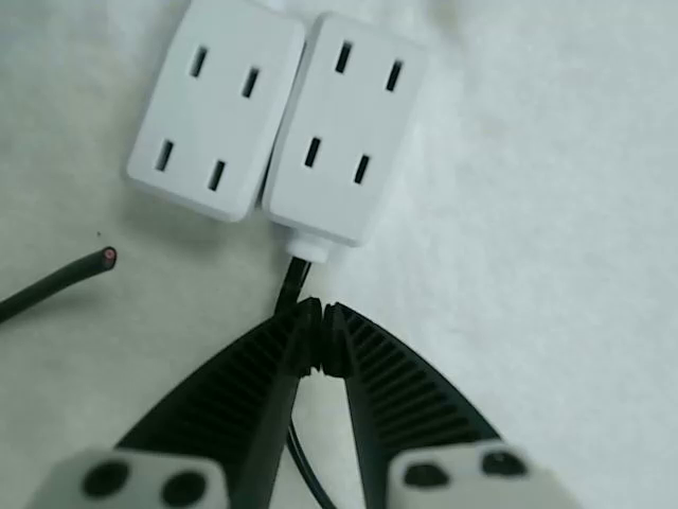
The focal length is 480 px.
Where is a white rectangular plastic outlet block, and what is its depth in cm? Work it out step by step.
Pixel: (201, 153)
Opposite edges: (157, 83), (278, 126)
Size in the image = sqrt((278 - 157)^2 + (126 - 83)^2) = 128 px
Physical size ≈ 2.8 cm
Depth = focal length * physical size / size in the image = 480 * 2.8 / 128 = 10.5 cm
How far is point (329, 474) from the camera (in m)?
0.144
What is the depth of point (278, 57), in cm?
10.7
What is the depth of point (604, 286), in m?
0.139
